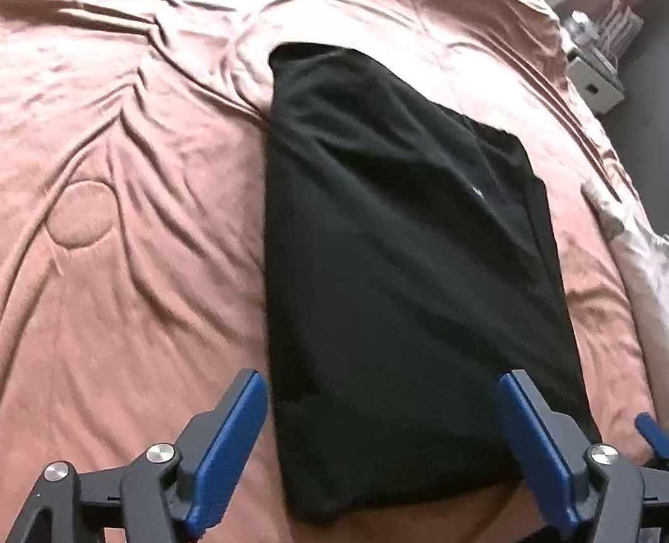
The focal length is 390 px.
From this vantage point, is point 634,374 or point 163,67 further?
point 634,374

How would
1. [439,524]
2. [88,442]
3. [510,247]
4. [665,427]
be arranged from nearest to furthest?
[88,442]
[439,524]
[510,247]
[665,427]

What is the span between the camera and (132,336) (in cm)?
20.6

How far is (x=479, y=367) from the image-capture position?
0.213 meters

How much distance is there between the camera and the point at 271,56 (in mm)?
303

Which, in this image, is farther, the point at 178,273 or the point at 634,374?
the point at 634,374

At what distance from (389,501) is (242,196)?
0.726ft

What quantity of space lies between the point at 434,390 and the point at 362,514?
0.093 metres

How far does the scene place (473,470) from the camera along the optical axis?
18.8cm

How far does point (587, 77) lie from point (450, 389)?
1.584 metres

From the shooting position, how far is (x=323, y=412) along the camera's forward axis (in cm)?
18.7

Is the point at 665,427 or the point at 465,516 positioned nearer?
the point at 465,516

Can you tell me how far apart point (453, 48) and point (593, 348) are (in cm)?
50.0

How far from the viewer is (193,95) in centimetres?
30.1

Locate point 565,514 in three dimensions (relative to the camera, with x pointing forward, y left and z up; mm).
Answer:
(56, -44, -49)

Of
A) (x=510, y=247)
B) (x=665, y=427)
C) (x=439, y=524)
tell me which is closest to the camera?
(x=439, y=524)

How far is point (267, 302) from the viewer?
0.233 meters

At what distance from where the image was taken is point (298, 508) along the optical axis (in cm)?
17.7

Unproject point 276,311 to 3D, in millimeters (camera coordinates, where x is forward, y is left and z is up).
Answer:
(220, 33, -23)

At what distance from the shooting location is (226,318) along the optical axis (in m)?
0.236

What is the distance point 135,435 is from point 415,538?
0.181 meters

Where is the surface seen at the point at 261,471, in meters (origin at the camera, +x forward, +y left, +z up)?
(0.201, 0.044, -0.114)

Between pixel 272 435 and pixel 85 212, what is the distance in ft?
0.614
